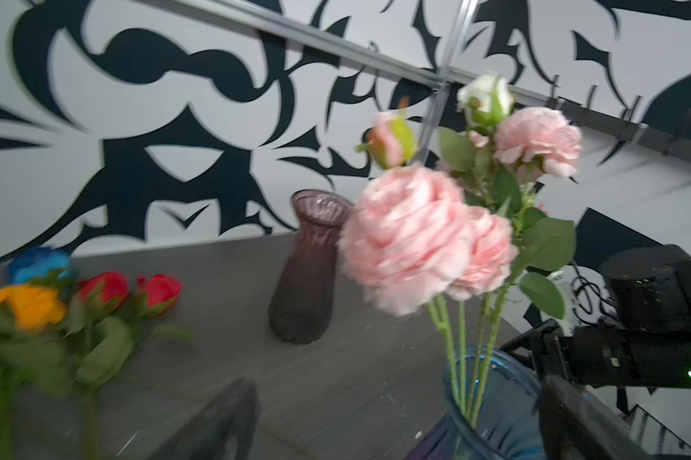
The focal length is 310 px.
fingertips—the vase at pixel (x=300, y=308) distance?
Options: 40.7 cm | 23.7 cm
40.7 cm
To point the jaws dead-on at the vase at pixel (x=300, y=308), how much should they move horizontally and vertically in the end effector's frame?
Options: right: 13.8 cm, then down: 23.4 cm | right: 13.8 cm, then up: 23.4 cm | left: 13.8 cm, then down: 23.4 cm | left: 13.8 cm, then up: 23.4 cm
left: 13.8 cm, then down: 23.4 cm
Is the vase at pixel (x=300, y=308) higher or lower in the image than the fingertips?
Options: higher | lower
higher
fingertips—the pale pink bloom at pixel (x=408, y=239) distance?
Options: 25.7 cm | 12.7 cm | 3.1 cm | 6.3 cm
6.3 cm
